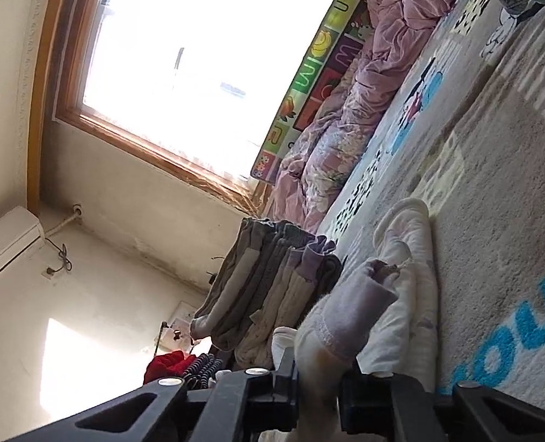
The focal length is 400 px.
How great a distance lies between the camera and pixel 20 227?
7.479ft

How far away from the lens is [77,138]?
2.39 m

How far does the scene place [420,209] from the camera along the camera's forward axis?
1.079ft

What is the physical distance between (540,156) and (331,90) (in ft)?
5.51

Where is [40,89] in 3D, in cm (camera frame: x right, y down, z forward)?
(-145.4, -84.4, 209.5)

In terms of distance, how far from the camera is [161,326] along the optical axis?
7.170ft

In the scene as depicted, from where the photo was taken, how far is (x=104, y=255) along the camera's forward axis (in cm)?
260.0

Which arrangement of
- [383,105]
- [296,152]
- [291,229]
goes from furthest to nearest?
[296,152], [383,105], [291,229]

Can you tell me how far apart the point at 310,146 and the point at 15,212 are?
6.759 feet

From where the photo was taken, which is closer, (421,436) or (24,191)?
(421,436)

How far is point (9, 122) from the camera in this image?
2071mm

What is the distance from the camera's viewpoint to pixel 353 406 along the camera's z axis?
0.08 metres

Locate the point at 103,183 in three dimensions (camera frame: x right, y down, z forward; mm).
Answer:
(-1127, -265, 2495)

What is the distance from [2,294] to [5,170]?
79.8 centimetres

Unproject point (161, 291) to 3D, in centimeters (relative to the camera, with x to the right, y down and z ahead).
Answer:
(-73.7, 44.5, 253.9)

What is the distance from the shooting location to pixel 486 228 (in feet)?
0.71

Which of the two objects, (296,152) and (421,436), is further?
(296,152)

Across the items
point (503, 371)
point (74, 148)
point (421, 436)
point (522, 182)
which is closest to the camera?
point (421, 436)

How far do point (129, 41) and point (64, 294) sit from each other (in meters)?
1.56

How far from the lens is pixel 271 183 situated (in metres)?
2.05

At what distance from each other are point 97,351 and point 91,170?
1169 mm

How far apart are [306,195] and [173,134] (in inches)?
39.35

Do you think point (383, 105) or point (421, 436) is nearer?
point (421, 436)
